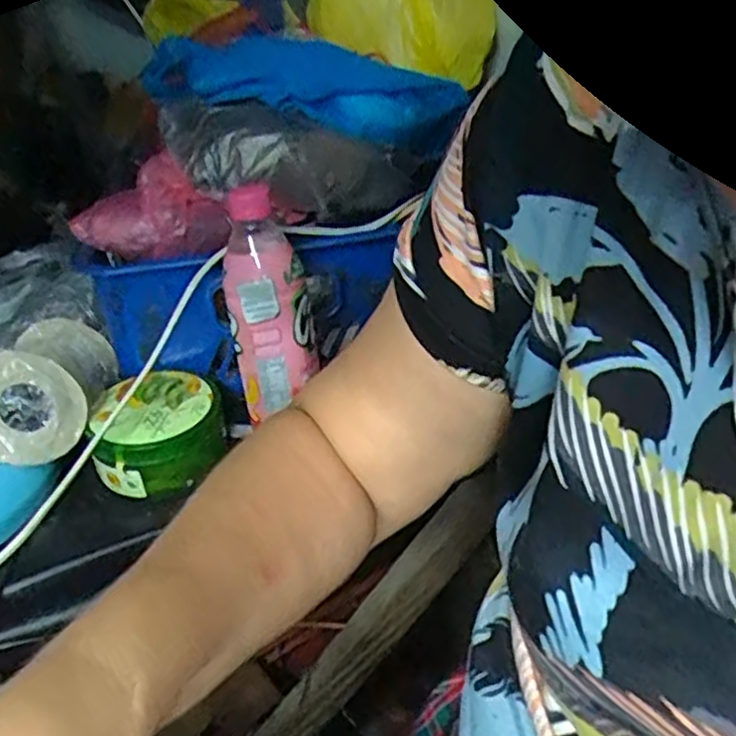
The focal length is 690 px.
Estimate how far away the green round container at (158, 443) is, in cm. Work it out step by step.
Opposite edges: (88, 434), (227, 434)
Physical size ~ 11.0 cm
Apparent size = 227 - 88 = 139 px
Depth = focal length * physical size / apparent size = 690 * 11.0 / 139 = 54.6 cm
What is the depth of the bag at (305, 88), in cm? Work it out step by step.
Opposite edges: (153, 52), (462, 117)
Physical size ~ 26.7 cm
Apparent size = sqrt((462 - 153)**2 + (117 - 52)**2) = 316 px
Depth = focal length * physical size / apparent size = 690 * 26.7 / 316 = 58.3 cm
